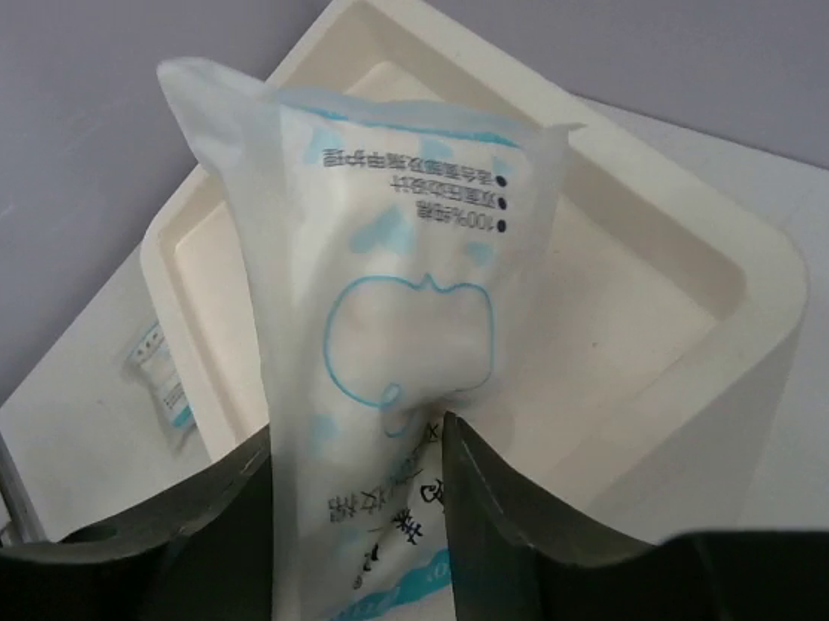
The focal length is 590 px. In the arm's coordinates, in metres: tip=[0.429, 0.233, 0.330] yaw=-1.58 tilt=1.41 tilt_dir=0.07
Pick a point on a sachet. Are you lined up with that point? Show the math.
Sachet: at (396, 323)
Going straight down, the gripper lands at: (371, 428)
Offset right in the picture: about 0.019 m
Offset up in the picture: about 0.011 m
Picture right, in the arm's axes = (cos(yaw), sin(yaw)) = (cos(-1.58), sin(-1.58)) = (-0.009, -1.000)
Picture up, in the arm's axes = (-sin(yaw), cos(yaw)) = (1.000, -0.009)
Move = offset right * picture right + offset up * picture up = 0.019 * (-0.009, -1.000) + 0.011 * (1.000, -0.009) = (0.011, -0.019) m
Target = tip + move = (0.429, 0.233) + (0.011, -0.019) = (0.440, 0.214) m
Distance to move = sqrt(0.011^2 + (-0.019)^2) = 0.022 m
Lined up (within 0.02 m)? 0.022 >= 0.02, so no
